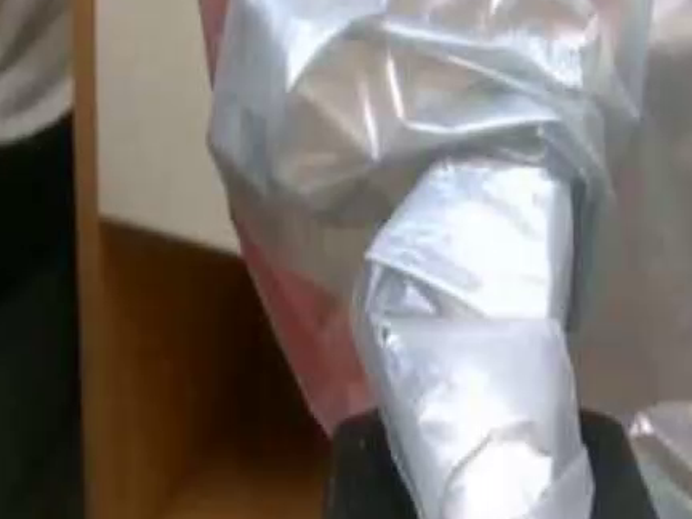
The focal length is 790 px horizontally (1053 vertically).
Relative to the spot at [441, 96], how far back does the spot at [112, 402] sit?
Approximately 0.328 m.

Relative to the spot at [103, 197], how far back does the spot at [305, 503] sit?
Approximately 0.206 m.

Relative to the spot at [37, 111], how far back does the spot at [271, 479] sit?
Approximately 0.172 m.

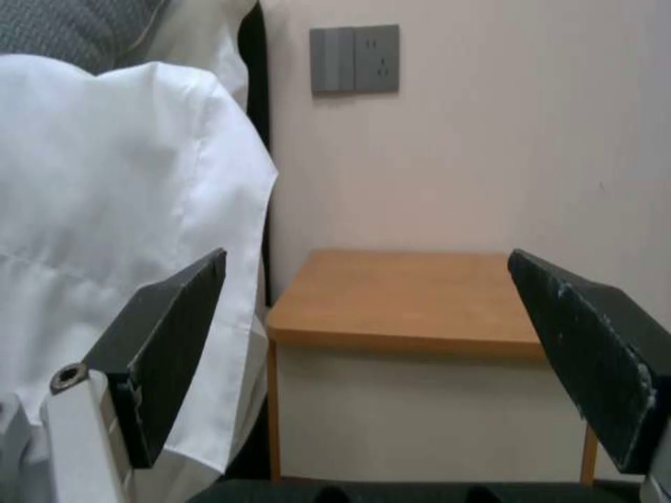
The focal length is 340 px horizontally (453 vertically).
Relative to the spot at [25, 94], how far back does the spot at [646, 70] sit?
Approximately 0.475 m.

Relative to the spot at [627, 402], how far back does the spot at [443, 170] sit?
Approximately 0.593 m.

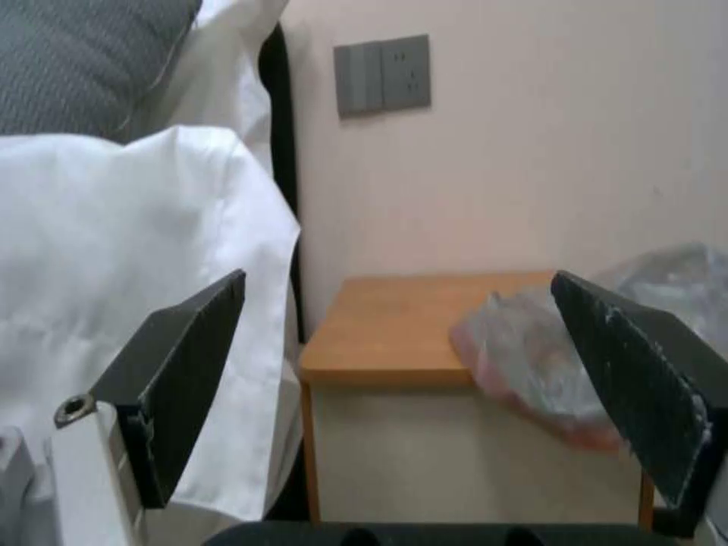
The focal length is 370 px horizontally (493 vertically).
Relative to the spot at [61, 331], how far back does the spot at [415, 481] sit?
Approximately 0.282 m.

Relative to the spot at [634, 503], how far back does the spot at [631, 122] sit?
Approximately 0.233 m.

